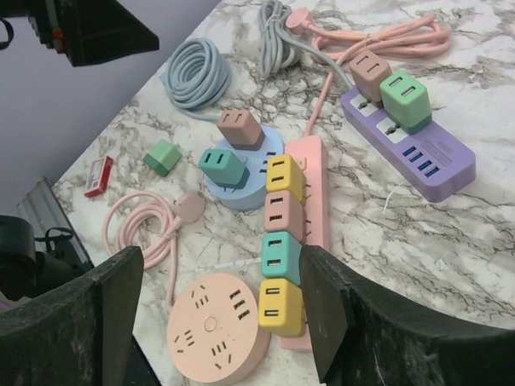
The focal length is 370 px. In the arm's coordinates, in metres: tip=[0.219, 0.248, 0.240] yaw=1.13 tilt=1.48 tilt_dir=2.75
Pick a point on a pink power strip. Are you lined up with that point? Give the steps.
Pink power strip: at (307, 151)
Spot straight below the gripper: (354, 357)
Gap right in the image ≈ -0.005 m
Gap up in the image ≈ 0.211 m
Image right, in the arm's axes = (cos(yaw), sin(yaw)) = (cos(1.13), sin(1.13)) = (0.427, 0.904)
Image up, in the arm's axes = (-sin(yaw), cos(yaw)) = (-0.904, 0.427)
Move = gap right × image right + gap up × image up = -0.005 × (0.427, 0.904) + 0.211 × (-0.904, 0.427) = (-0.193, 0.086) m
Target = tip + move = (0.219, 0.248) + (-0.193, 0.086) = (0.026, 0.334) m
Distance to move = √((-0.193)² + 0.086²) = 0.211 m
Lined up (within 0.02 m)? 0.211 ≥ 0.02, so no
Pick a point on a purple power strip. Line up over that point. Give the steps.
Purple power strip: at (433, 159)
Spot straight below the gripper: (354, 357)
Gap right in the image ≈ 0.109 m
Gap up in the image ≈ 0.152 m
Image right, in the arm's axes = (cos(yaw), sin(yaw)) = (cos(1.13), sin(1.13)) = (0.427, 0.904)
Image up, in the arm's axes = (-sin(yaw), cos(yaw)) = (-0.904, 0.427)
Move = gap right × image right + gap up × image up = 0.109 × (0.427, 0.904) + 0.152 × (-0.904, 0.427) = (-0.091, 0.163) m
Target = tip + move = (0.219, 0.248) + (-0.091, 0.163) = (0.128, 0.411) m
Distance to move = √((-0.091)² + 0.163²) = 0.187 m
Lined up before the move (within 0.02 m)? 0.187 ≥ 0.02, so no
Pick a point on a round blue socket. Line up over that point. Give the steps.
Round blue socket: at (245, 199)
Spot straight below the gripper: (354, 357)
Gap right in the image ≈ -0.086 m
Gap up in the image ≈ 0.176 m
Image right, in the arm's axes = (cos(yaw), sin(yaw)) = (cos(1.13), sin(1.13)) = (0.427, 0.904)
Image up, in the arm's axes = (-sin(yaw), cos(yaw)) = (-0.904, 0.427)
Move = gap right × image right + gap up × image up = -0.086 × (0.427, 0.904) + 0.176 × (-0.904, 0.427) = (-0.196, -0.003) m
Target = tip + move = (0.219, 0.248) + (-0.196, -0.003) = (0.023, 0.245) m
Distance to move = √((-0.196)² + (-0.003)²) = 0.196 m
Lined up before the move (within 0.02 m)? 0.196 ≥ 0.02, so no
